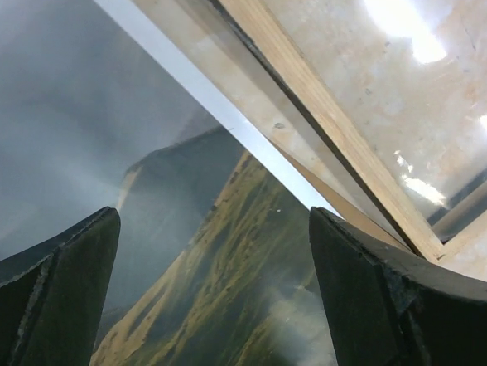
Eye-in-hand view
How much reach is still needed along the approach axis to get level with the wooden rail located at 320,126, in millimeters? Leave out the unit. 77
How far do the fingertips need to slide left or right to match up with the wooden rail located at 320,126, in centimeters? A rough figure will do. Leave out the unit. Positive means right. 6
